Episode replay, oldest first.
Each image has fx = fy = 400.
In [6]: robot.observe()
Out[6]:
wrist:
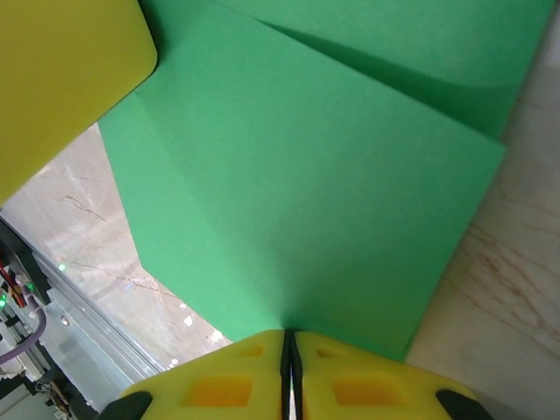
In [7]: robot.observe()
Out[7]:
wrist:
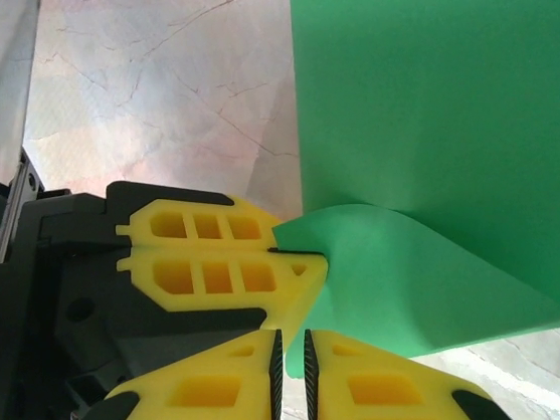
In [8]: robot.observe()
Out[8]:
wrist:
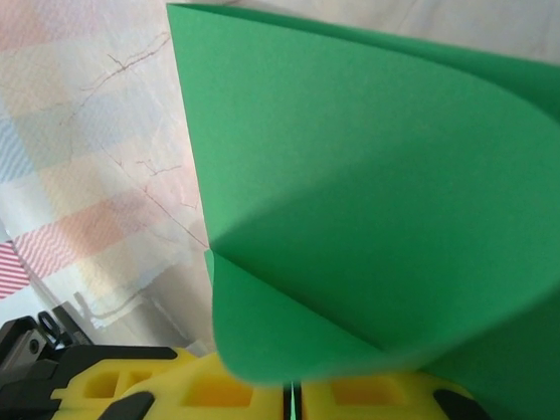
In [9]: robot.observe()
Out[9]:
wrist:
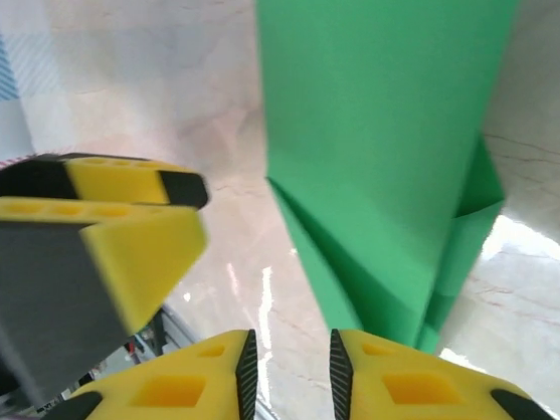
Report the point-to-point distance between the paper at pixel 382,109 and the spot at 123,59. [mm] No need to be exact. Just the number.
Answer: 198
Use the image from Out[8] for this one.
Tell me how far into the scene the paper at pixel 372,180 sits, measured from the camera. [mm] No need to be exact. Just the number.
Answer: 56
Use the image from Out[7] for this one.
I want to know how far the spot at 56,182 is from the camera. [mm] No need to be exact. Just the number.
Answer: 349
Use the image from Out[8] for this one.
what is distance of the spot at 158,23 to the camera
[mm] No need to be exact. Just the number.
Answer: 80
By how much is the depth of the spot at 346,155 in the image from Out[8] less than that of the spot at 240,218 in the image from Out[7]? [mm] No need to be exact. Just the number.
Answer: 71
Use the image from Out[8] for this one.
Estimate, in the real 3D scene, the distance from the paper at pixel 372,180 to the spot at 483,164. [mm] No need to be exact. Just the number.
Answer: 16
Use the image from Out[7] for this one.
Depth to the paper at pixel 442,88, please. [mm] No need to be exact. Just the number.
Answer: 87
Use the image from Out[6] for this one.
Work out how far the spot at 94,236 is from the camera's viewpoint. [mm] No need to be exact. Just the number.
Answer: 168
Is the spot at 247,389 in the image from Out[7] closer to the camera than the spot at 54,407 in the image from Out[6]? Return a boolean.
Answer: true
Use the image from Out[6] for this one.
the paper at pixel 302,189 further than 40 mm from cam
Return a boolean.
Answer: true
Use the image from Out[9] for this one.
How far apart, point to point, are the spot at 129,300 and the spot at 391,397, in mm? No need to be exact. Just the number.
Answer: 80
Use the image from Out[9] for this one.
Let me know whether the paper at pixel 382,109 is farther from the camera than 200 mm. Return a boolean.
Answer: false
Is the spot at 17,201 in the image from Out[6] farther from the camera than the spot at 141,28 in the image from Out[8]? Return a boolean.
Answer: true
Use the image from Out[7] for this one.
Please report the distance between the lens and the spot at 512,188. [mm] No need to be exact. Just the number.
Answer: 85
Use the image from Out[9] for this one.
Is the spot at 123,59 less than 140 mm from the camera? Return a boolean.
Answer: false
